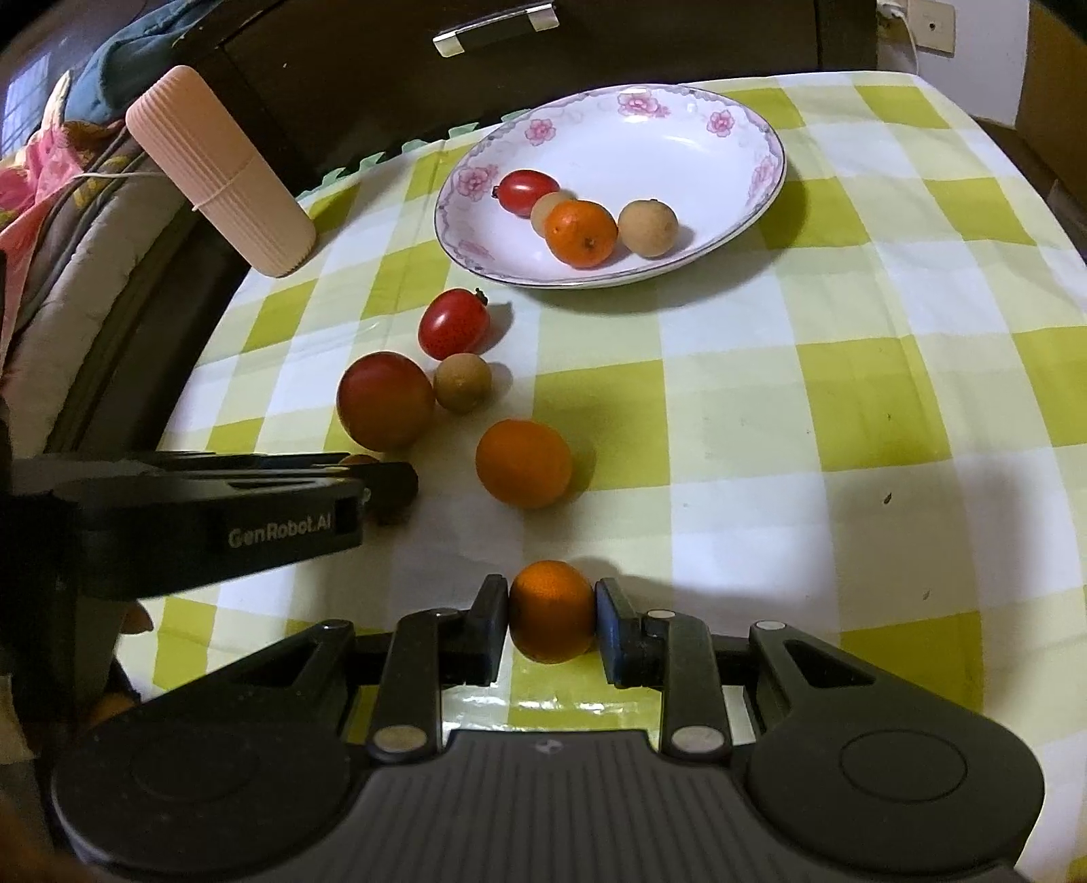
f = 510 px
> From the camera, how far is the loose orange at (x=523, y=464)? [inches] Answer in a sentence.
The range from the camera to the loose orange at (x=523, y=464) is 6.9 inches.
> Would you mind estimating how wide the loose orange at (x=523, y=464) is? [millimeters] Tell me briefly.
The loose orange at (x=523, y=464) is approximately 36 millimeters in width.
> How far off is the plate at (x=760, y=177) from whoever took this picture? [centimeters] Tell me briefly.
The plate at (x=760, y=177) sits 19.3 centimeters from the camera.
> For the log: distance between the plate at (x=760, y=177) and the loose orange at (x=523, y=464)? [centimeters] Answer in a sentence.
In the real scene, the plate at (x=760, y=177) and the loose orange at (x=523, y=464) are separated by 17.4 centimeters, point to point.
